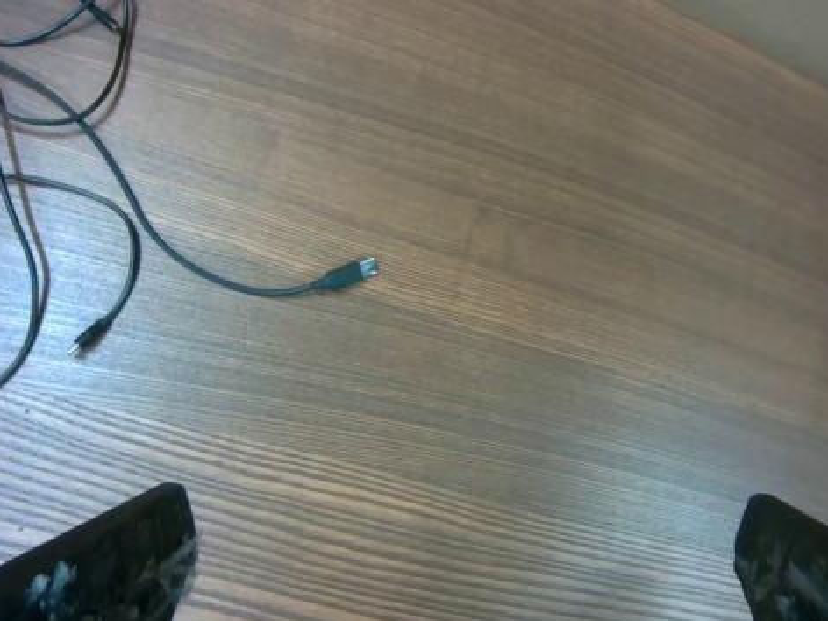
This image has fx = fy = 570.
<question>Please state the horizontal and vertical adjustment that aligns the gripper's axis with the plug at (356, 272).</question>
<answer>You'd move 8 cm left and 8 cm down.</answer>
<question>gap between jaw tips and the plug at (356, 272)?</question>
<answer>The plug at (356, 272) is 34 cm away.</answer>
